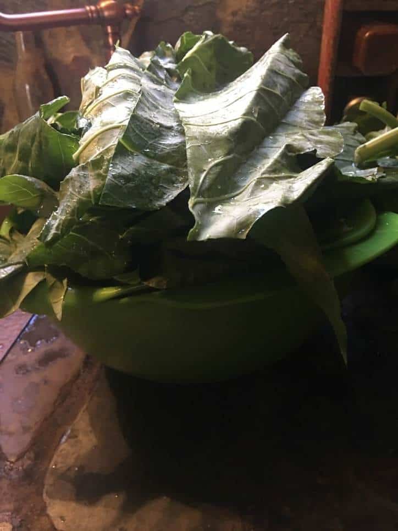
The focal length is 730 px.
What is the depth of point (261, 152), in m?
0.669
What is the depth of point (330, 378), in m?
0.826
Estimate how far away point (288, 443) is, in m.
0.750
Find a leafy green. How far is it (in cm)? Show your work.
Pixel: (253, 143)
Endpoints: (200, 239), (297, 56)
Size in pixels = √((297 - 200)² + (239 - 56)²) = 207 px
True size ≈ 19.0 cm
Distance from the camera = focal length × true size / size in pixels = 730 × 19.0 / 207 = 67.0 cm
